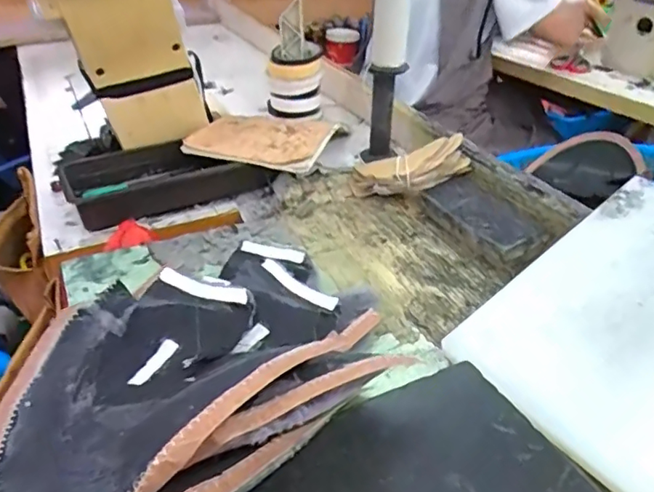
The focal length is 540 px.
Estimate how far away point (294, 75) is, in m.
0.901
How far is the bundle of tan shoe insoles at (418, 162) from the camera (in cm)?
74.9
